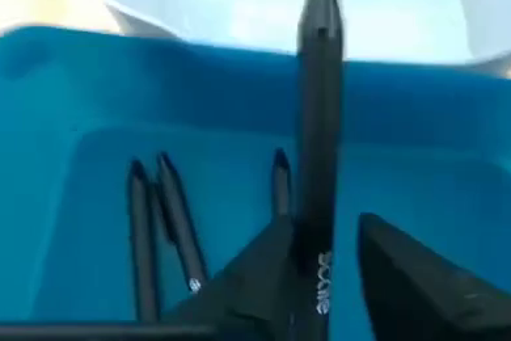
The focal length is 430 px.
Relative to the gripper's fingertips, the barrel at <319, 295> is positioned 0 cm left, 1 cm down and 2 cm back.
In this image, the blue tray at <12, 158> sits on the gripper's left.
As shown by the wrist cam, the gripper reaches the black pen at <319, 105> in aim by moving up.
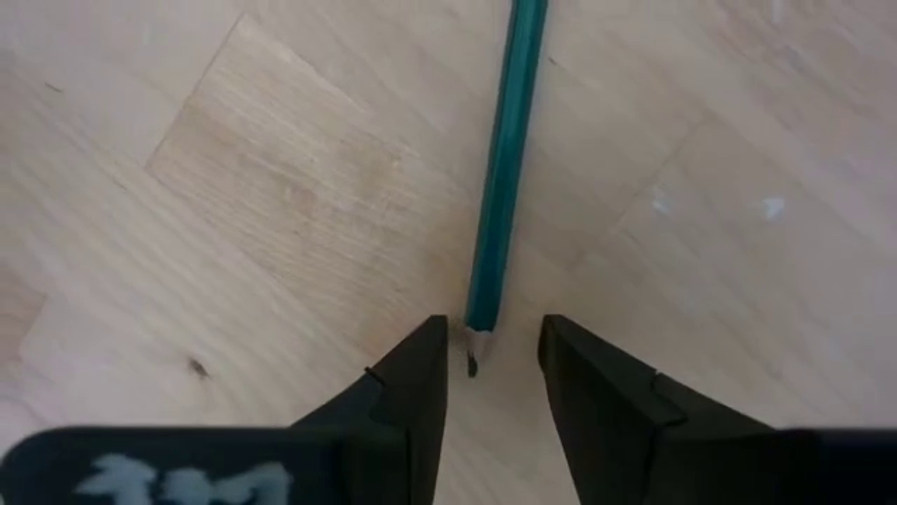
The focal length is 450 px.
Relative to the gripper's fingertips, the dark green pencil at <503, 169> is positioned 0 cm right, 4 cm up and 0 cm forward.
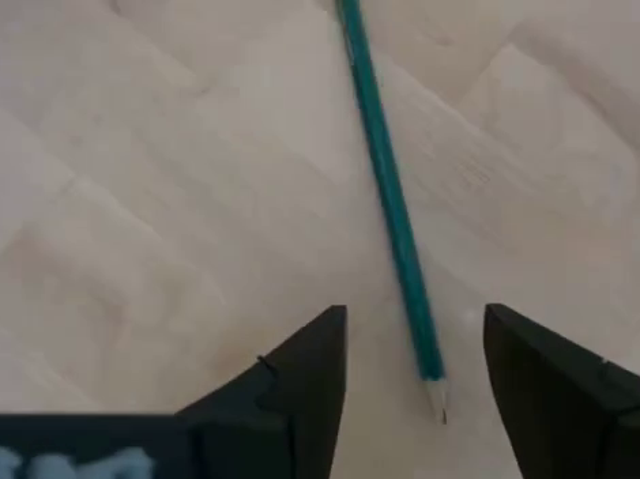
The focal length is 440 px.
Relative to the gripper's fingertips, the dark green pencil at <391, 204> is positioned 0 cm left, 2 cm up and 4 cm forward.
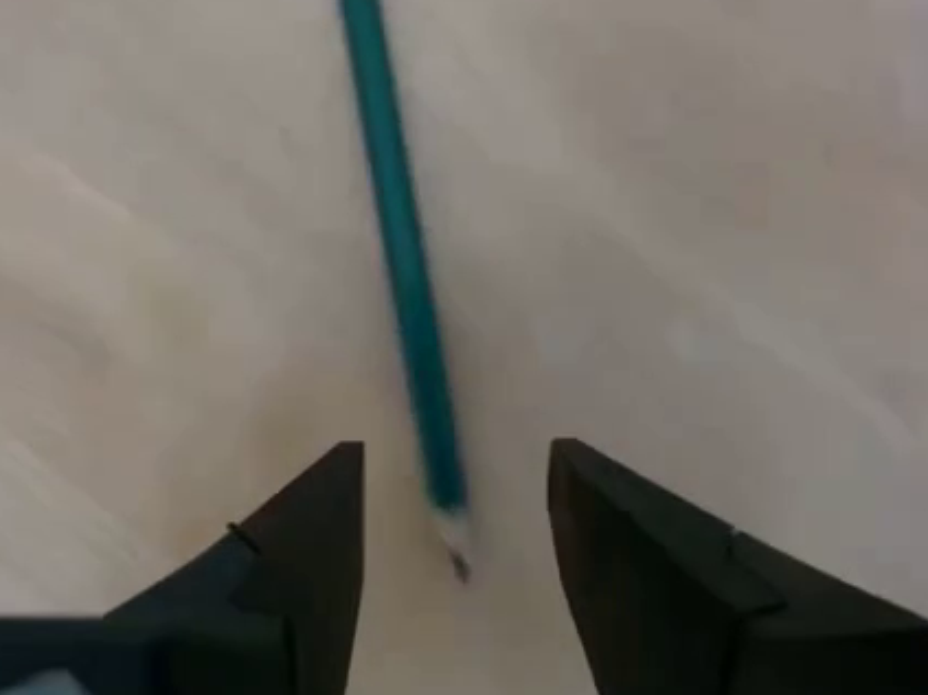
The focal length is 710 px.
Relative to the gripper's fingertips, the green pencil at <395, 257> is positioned 1 cm left, 3 cm up and 3 cm forward.
